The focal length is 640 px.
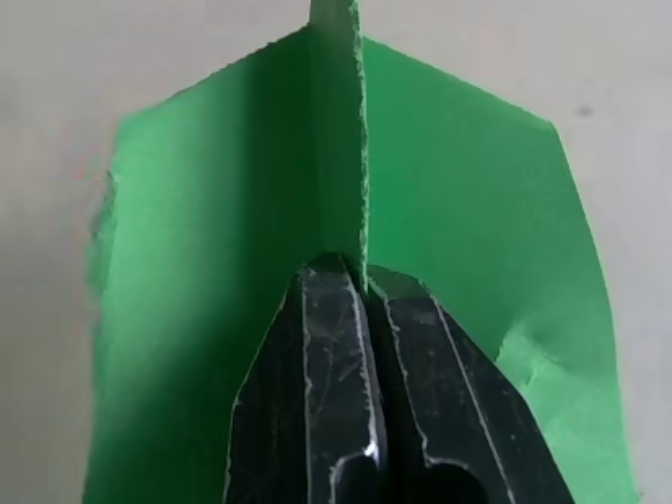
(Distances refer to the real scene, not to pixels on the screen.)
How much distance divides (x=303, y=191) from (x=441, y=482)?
7.7 centimetres

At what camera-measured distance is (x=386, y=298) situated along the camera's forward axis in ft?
0.27

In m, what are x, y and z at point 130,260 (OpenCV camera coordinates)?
(-0.036, 0.002, 0.112)

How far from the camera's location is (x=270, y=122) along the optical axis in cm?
13.2

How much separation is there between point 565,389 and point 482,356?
7.1cm

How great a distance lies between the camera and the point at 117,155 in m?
0.12

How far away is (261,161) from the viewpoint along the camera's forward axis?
0.13 meters

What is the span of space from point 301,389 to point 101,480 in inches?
1.77

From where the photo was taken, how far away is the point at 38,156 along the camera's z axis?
0.609 feet

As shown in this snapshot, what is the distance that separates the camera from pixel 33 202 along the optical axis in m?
0.17

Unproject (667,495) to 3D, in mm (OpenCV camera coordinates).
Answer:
(65, 47, 130)

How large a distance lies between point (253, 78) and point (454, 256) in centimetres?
5.7

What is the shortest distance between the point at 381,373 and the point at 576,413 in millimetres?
78

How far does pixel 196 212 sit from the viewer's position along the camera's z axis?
119 millimetres

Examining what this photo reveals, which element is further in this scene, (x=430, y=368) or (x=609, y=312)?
(x=609, y=312)

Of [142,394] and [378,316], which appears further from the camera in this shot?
[142,394]

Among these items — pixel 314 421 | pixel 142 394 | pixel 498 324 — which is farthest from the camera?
pixel 498 324

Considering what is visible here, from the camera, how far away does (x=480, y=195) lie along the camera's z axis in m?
0.14

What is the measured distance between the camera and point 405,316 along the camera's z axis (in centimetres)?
7.6

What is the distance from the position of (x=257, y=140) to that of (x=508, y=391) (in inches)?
3.10

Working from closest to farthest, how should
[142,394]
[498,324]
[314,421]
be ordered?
[314,421], [142,394], [498,324]

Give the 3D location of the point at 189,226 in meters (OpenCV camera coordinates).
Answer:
(-0.027, -0.005, 0.117)

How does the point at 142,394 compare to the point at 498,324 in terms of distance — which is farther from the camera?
the point at 498,324
